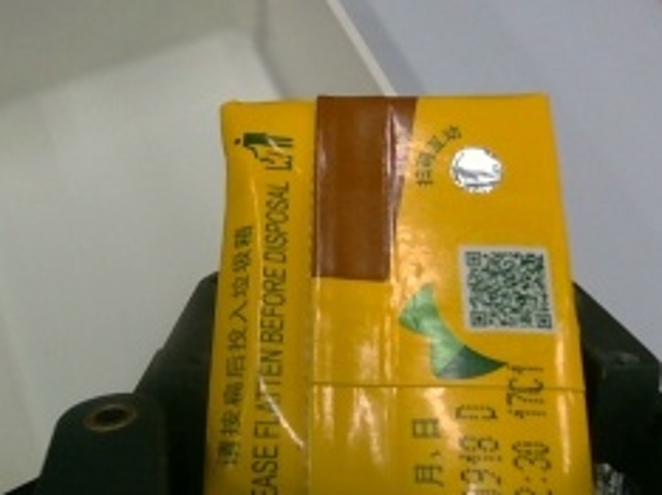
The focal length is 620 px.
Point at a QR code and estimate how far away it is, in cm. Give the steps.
Location: (504, 272)
Edges: (462, 289), (550, 289)
Size in pixels = 550 - 462 = 88 px
Actual size ~ 1.1 cm
Distance from the camera = focal length * actual size / size in pixels = 620 * 1.1 / 88 = 7.8 cm
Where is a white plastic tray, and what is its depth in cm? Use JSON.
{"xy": [46, 69], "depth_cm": 31.9}
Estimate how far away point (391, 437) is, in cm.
7.1
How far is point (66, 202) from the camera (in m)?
0.31
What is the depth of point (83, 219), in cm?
30.4
